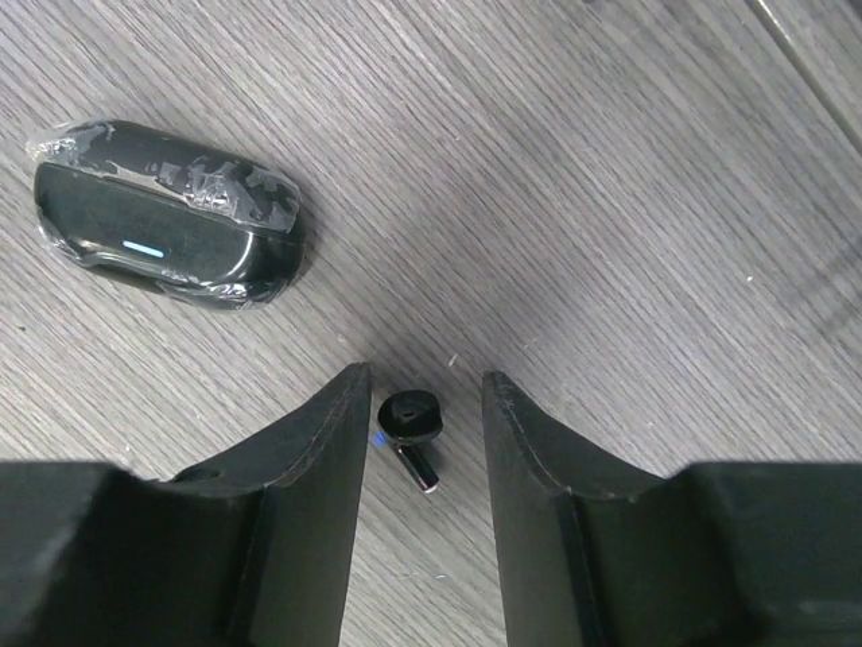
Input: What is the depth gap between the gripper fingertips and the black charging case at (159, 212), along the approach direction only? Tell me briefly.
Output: 1.4 centimeters along the approach axis.
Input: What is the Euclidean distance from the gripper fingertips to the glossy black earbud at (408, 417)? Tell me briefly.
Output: Close to 1.1 centimeters.
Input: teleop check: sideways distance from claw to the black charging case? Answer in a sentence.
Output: I'd say 6.0 centimeters left.
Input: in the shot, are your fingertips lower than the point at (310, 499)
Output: No.
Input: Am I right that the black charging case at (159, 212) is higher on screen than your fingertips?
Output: Yes.
